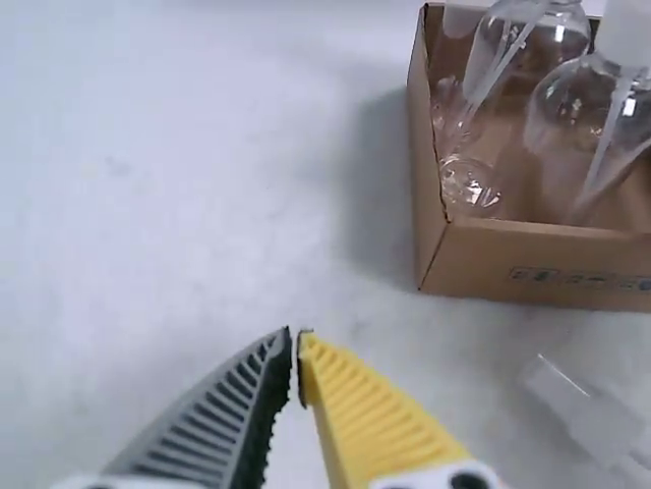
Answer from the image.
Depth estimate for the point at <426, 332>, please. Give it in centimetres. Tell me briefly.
Seen from the camera, the point at <426, 332> lies at a depth of 25.2cm.
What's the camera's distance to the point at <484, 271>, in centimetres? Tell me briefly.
From where the picture was taken, the point at <484, 271> is about 23.9cm away.
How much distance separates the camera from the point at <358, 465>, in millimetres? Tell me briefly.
From where the picture was taken, the point at <358, 465> is about 86mm away.
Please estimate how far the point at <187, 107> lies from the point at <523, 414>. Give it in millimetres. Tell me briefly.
The real-world distance between the point at <187, 107> and the point at <523, 414> is approximately 298mm.
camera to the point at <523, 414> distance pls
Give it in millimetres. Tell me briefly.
Relative to the camera, the point at <523, 414> sits at a depth of 231mm.
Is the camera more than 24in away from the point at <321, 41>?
No
